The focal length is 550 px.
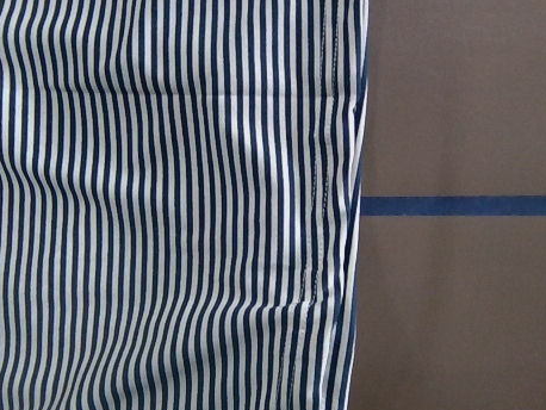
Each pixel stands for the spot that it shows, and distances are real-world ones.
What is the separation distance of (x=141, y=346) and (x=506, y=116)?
21.7 cm

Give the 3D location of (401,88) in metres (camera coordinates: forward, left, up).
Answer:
(0.278, -0.064, 0.058)

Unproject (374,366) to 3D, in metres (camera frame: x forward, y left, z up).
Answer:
(0.280, -0.052, -0.082)

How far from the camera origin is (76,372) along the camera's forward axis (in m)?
0.290

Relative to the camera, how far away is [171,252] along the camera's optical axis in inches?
11.29

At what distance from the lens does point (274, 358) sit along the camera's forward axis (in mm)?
277

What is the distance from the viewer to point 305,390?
0.276 m

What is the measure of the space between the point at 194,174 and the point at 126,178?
36mm

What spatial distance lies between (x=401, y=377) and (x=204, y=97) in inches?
6.83

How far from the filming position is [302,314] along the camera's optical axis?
0.904ft

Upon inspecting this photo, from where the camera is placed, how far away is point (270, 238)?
0.279 metres

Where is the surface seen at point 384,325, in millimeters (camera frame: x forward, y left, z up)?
(279, -56, -61)

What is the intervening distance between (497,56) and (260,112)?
0.394 ft

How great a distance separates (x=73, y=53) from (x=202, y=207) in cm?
10.5

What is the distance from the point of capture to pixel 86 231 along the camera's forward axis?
0.290m

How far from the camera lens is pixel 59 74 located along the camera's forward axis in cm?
28.9

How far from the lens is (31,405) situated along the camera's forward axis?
11.51 inches

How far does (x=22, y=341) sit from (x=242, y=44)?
19.5cm
